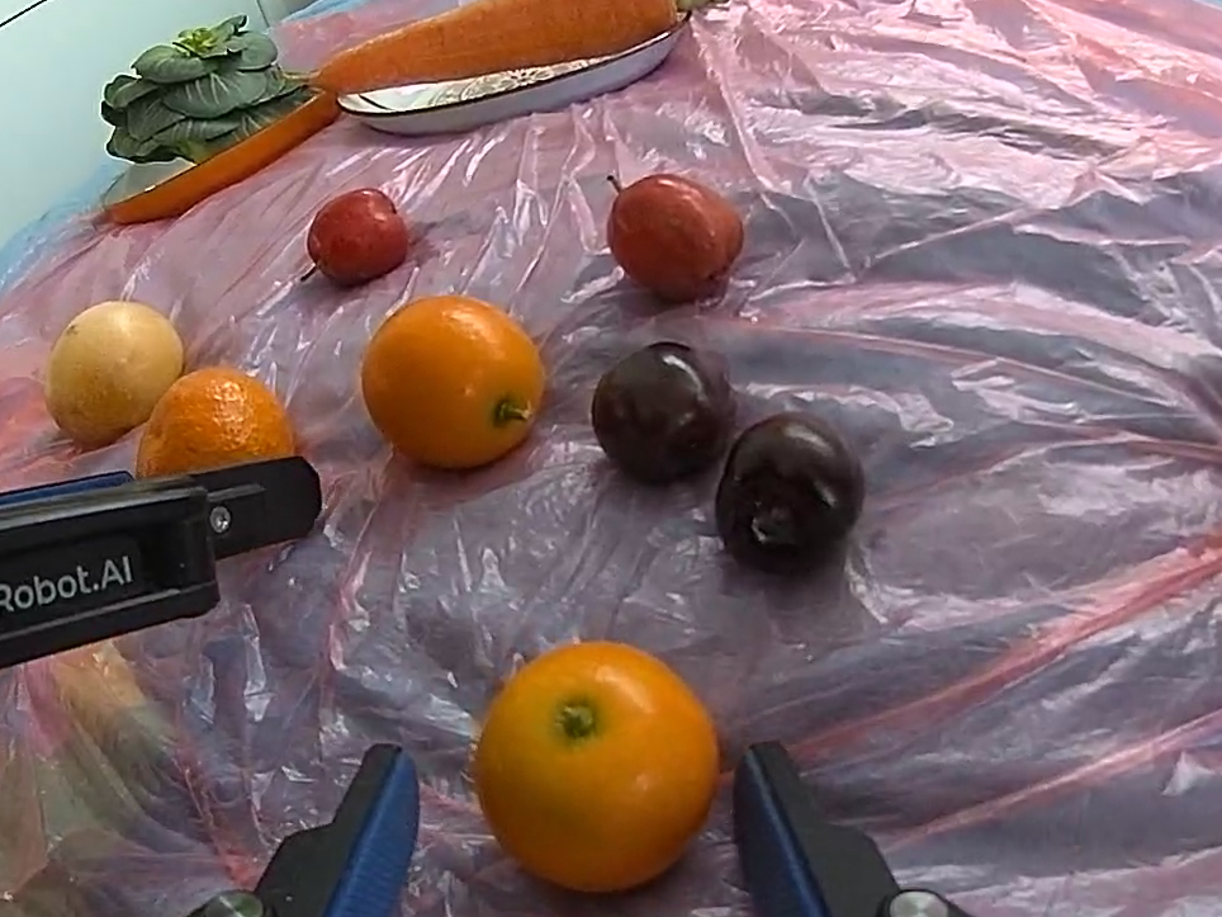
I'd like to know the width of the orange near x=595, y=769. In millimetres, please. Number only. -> 34
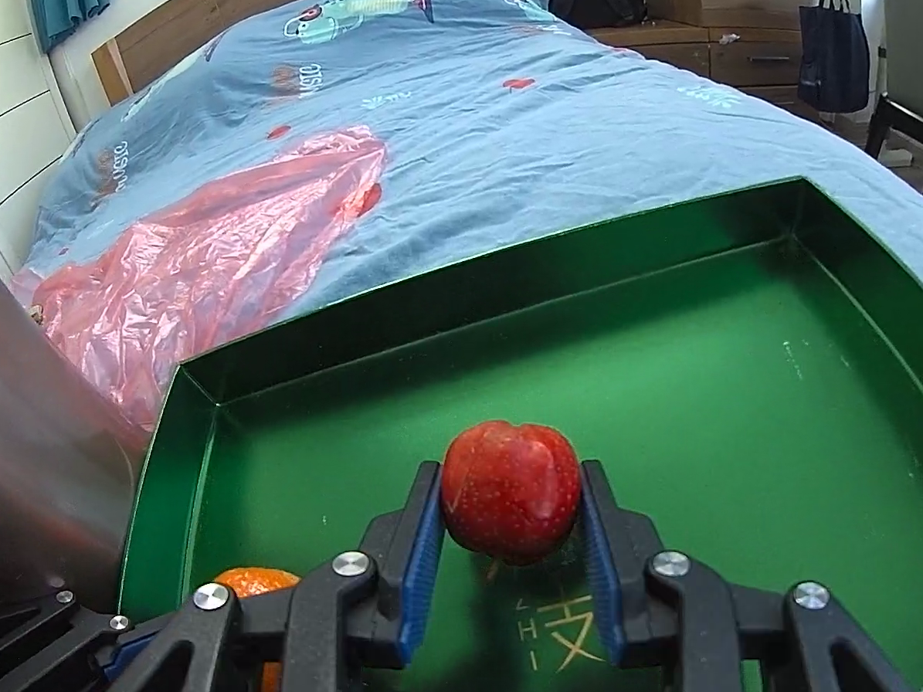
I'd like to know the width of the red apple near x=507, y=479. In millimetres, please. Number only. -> 32
